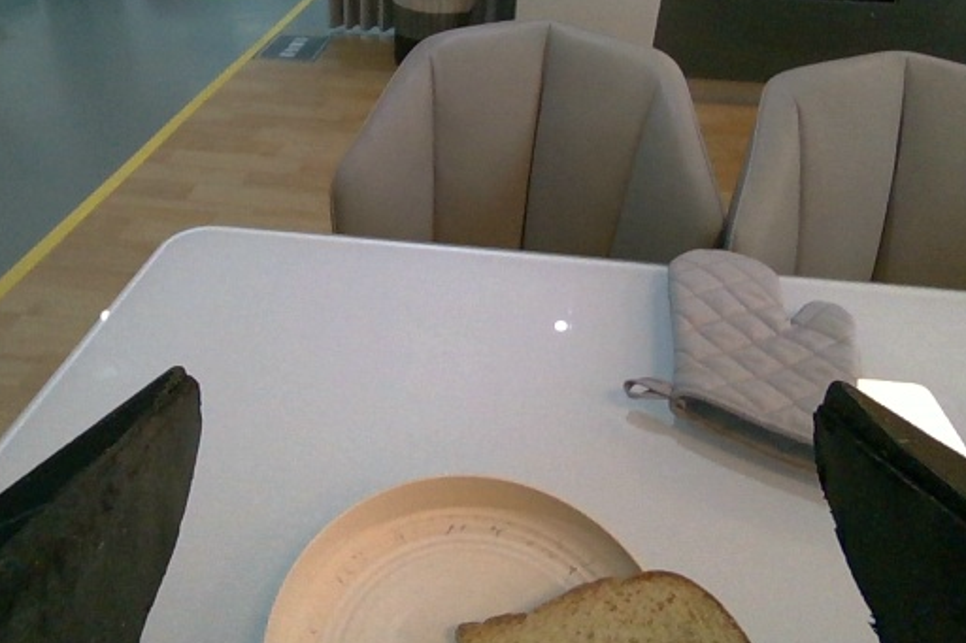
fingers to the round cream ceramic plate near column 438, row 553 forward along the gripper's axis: 0.23 meters
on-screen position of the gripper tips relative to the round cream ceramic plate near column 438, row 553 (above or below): above
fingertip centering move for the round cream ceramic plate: 0.01 meters left, 0.34 meters down
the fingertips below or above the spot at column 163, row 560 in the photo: above
